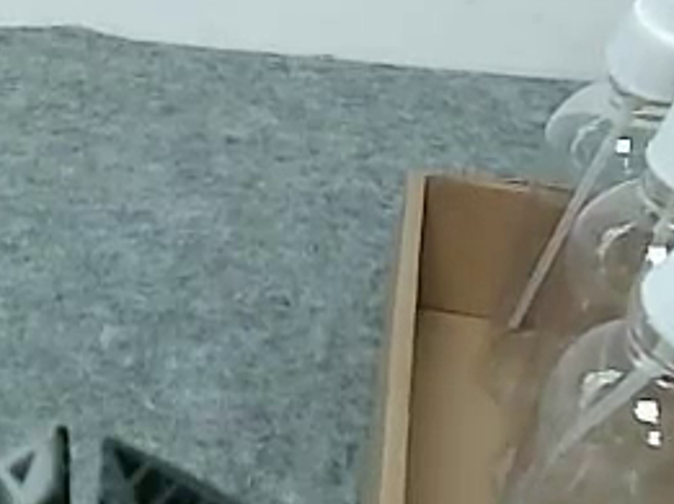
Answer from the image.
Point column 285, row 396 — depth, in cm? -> 33.6 cm.
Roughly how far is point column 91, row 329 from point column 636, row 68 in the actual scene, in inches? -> 6.7 in.
